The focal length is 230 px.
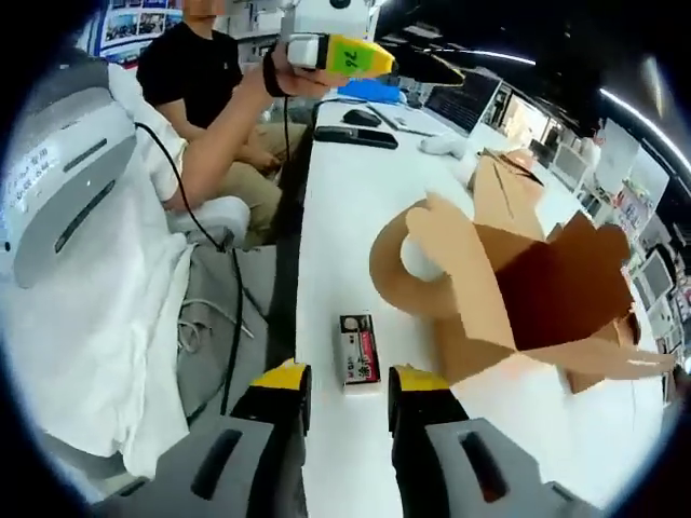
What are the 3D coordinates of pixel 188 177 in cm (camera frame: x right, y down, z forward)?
(-24.3, -12.6, 26.5)

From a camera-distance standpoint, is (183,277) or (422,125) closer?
(183,277)

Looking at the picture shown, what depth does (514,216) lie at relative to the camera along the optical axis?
0.15 meters

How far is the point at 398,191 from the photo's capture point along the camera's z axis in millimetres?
307

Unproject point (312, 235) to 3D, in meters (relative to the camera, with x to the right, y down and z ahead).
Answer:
(-0.037, -0.025, 0.228)

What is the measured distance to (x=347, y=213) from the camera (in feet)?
0.85

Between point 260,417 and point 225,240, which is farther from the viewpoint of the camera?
point 225,240

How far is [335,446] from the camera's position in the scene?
110mm

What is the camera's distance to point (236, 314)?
24.8cm

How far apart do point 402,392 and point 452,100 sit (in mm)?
859

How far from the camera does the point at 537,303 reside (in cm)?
13.5

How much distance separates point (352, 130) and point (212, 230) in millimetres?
349

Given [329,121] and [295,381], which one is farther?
[329,121]

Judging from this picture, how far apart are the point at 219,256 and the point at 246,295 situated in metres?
0.09

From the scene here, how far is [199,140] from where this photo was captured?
249mm

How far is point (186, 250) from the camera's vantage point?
0.26 m

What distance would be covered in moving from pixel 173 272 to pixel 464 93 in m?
0.88
